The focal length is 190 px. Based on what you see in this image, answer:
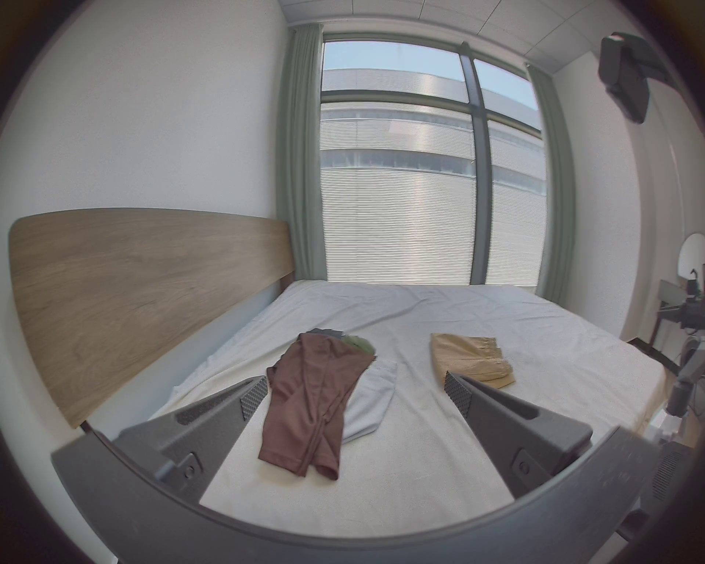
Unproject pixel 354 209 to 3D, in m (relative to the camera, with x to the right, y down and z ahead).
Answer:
(0.019, -0.592, 1.491)

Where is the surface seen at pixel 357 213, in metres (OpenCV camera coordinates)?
(0.046, -0.562, 1.496)

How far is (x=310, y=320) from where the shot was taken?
82.7 cm

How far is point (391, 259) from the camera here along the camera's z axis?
156.4cm

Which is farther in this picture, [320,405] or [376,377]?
[376,377]

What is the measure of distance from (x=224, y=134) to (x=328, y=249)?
3.555 feet

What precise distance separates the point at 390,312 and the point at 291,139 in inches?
55.49

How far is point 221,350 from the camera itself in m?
0.560

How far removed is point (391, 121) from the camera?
1.310 metres

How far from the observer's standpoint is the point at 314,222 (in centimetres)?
136.4

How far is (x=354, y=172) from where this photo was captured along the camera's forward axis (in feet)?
4.672

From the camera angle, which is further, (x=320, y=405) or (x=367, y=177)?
(x=367, y=177)

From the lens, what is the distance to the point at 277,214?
1335mm

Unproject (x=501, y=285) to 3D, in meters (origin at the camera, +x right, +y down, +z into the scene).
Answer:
(1.347, 0.023, 1.449)

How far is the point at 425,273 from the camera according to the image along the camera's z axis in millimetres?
1585

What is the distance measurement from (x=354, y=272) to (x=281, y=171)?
0.991m

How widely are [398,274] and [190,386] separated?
1.509 metres

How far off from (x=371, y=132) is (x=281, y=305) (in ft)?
5.011

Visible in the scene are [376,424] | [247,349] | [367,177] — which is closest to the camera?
[376,424]

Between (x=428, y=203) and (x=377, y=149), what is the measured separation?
24.44 inches

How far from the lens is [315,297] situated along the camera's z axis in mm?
1130

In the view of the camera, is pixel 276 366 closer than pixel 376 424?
No

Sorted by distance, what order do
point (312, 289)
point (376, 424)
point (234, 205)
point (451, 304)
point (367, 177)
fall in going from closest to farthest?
point (376, 424) < point (234, 205) < point (451, 304) < point (312, 289) < point (367, 177)
